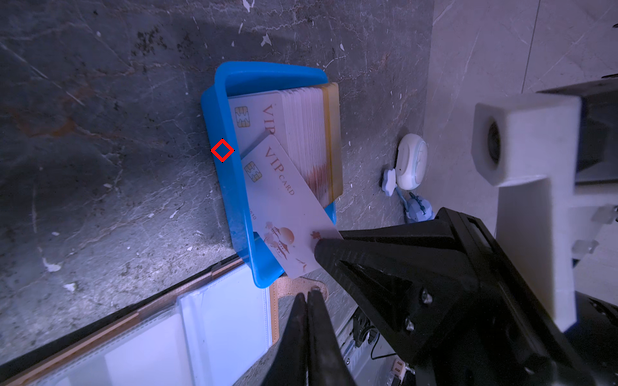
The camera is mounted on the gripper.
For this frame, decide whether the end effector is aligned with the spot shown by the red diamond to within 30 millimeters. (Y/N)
N
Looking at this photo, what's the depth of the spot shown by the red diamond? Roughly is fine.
123 millimeters
